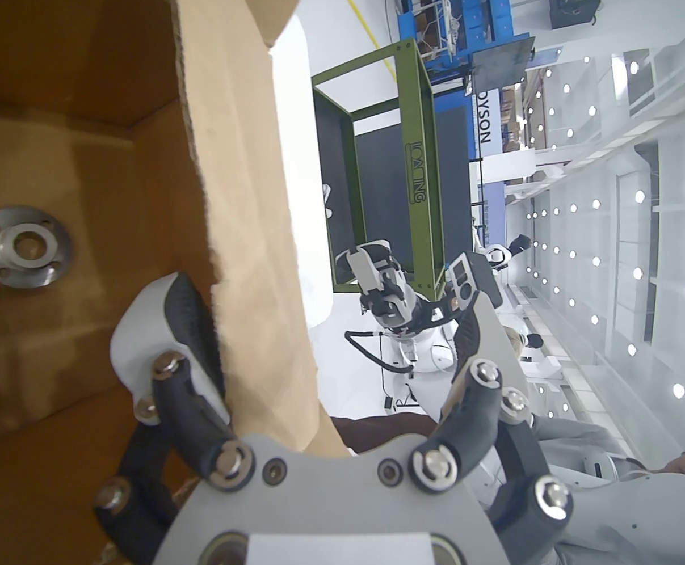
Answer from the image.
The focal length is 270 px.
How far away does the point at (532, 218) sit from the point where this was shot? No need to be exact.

about 21ft

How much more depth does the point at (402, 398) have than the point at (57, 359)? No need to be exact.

about 10ft

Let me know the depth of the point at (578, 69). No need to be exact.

about 14ft

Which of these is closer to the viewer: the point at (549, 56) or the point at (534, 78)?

the point at (549, 56)

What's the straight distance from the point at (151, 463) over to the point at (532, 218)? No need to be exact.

about 26ft

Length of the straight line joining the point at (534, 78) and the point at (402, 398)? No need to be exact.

about 21ft

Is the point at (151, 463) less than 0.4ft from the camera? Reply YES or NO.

YES

